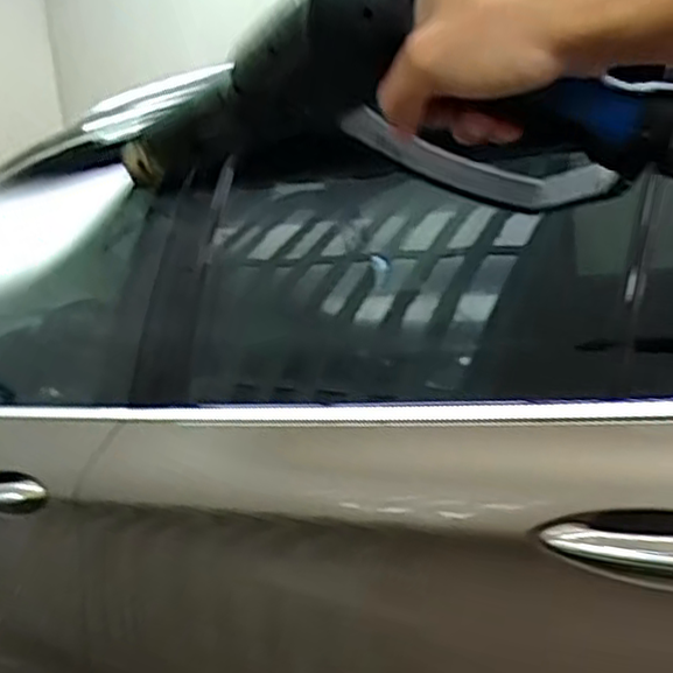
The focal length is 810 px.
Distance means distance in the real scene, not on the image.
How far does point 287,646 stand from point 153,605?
12.24 inches

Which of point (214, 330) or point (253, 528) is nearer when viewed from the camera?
point (253, 528)

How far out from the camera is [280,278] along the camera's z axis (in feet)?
6.97

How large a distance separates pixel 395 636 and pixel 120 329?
1056mm

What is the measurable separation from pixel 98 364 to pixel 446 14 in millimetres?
1852

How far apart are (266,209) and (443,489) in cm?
99.4

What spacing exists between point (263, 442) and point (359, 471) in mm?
152

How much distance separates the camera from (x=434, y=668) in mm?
1374

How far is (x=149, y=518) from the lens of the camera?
1.07 m

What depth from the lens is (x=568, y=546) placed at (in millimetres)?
754

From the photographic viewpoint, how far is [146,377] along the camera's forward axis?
5.031 ft

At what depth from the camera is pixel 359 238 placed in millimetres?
1830

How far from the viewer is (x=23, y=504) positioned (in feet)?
4.47

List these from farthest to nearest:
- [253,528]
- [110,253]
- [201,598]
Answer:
[110,253] > [201,598] > [253,528]

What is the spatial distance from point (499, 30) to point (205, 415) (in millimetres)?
913

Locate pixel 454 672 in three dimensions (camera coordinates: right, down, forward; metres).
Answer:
(0.204, 0.584, 1.361)

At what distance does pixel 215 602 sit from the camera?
1595mm

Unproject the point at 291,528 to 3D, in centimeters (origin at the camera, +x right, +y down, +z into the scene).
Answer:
(-5.6, 24.0, 100.4)

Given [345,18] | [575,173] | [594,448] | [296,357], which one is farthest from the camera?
[296,357]

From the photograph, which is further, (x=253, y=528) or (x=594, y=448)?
(x=253, y=528)

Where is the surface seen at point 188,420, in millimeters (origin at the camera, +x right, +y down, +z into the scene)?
(-212, 123, 1191)

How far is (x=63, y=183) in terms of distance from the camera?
1.95 m

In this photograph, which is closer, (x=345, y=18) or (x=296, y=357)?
(x=345, y=18)
